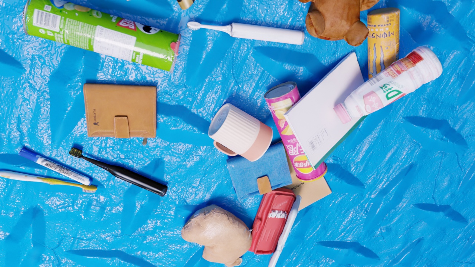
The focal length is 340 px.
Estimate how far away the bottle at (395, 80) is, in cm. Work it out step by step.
Edges: (338, 117), (438, 57)
True size across the view: about 22.3 cm
Size in pixels = sqrt((438 - 338)^2 + (117 - 57)^2) = 117 px
Distance from the camera = focal length * true size / size in pixels = 340 * 22.3 / 117 = 64.8 cm
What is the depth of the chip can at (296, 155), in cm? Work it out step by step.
Edges: (278, 84), (313, 180)
True size across the view: about 21.4 cm
Size in pixels = sqrt((313 - 278)^2 + (180 - 84)^2) = 102 px
Distance from the camera = focal length * true size / size in pixels = 340 * 21.4 / 102 = 71.3 cm
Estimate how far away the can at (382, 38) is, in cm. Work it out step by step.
Edges: (382, 8), (382, 71)
True size across the view: about 12.6 cm
Size in pixels = 71 - 8 = 63 px
Distance from the camera = focal length * true size / size in pixels = 340 * 12.6 / 63 = 68.0 cm
